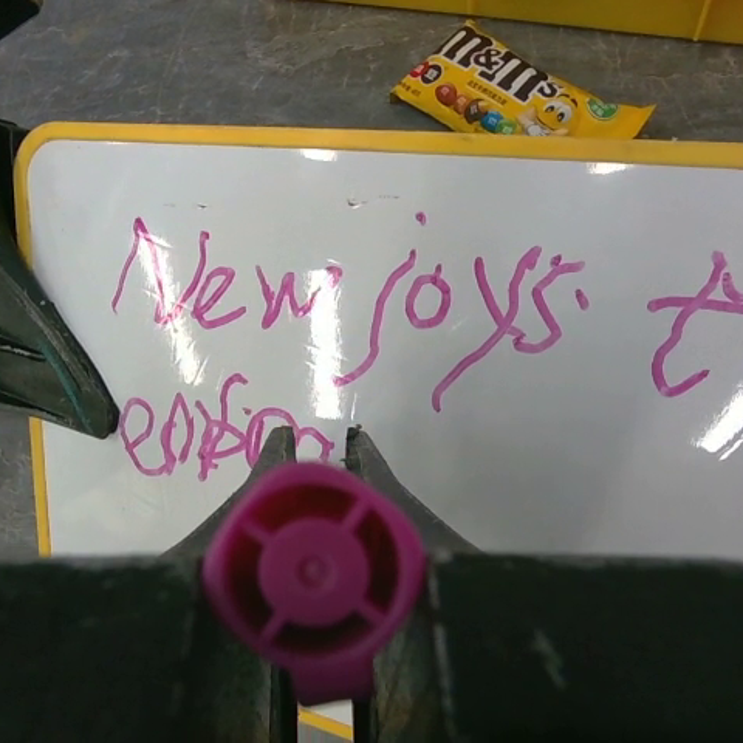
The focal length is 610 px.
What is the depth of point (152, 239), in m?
0.204
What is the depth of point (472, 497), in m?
0.180
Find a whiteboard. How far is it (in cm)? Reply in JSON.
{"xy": [575, 333], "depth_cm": 16.0}
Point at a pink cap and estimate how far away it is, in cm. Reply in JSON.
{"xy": [313, 568], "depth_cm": 5.5}
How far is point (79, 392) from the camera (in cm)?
22.1
